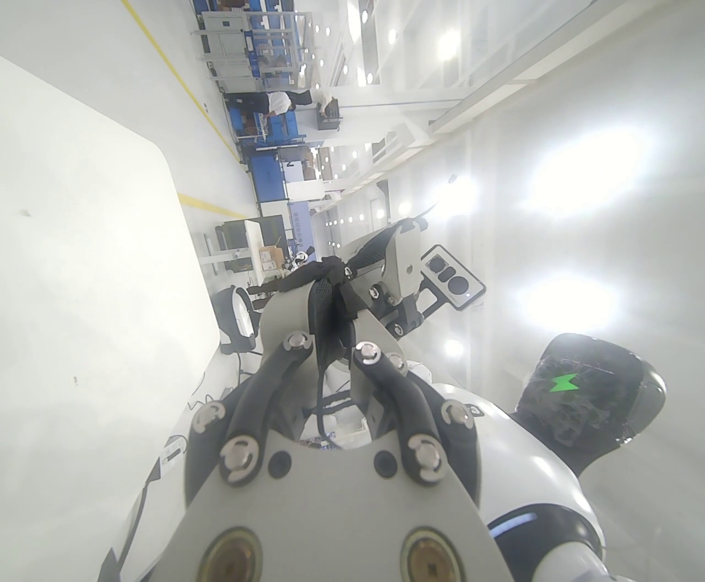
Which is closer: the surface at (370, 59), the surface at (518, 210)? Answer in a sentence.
The surface at (518, 210) is in front.
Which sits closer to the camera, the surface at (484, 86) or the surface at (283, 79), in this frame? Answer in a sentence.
That's the surface at (484, 86).
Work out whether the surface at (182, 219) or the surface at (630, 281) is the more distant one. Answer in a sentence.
The surface at (630, 281) is more distant.
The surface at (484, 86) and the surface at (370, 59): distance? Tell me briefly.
Roughly 2.45 metres in a straight line.
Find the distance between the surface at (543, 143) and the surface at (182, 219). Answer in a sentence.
The distance is about 4.30 metres.
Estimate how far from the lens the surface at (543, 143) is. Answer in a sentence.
I'd say 3.18 metres.
